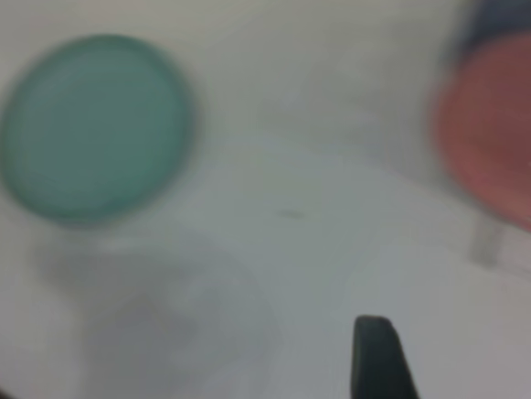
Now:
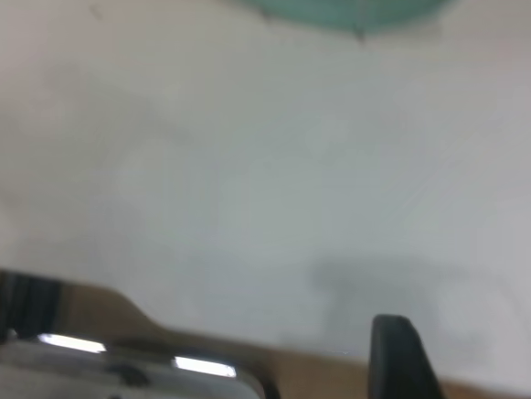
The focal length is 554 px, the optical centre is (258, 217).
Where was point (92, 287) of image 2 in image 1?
out of view
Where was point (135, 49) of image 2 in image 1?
[319, 272]
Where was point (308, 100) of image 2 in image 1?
[510, 380]
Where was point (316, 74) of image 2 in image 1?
[525, 351]
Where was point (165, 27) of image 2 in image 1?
[356, 257]
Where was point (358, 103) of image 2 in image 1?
out of view
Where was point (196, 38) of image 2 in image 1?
[387, 276]
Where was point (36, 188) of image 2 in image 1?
[179, 394]
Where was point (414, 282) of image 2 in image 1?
out of view
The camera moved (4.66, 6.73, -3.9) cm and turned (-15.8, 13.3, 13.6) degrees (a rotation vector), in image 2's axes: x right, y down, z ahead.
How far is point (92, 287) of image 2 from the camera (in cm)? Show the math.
In image 1: out of view, so can't triangulate
Depth by eye ≈ 47.4 cm
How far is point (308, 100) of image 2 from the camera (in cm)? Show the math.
In image 1: (510, 380)
Lens distortion: small
Without the rotation = (510, 380) rotated by (15.8, -13.3, -13.6) degrees = (373, 175)
Parallax in y = 175 - 100 = 75 px
Pixels from centre = 175 - 217 = -42 px
Depth = (focal length * move down - pixels from centre * move ahead) / parallax = (554 * 6.73 - (-42) * (-3.9)) / 75 = (3728.42 - 163.8) / 75 = 3564.62 / 75 = 47.5 cm
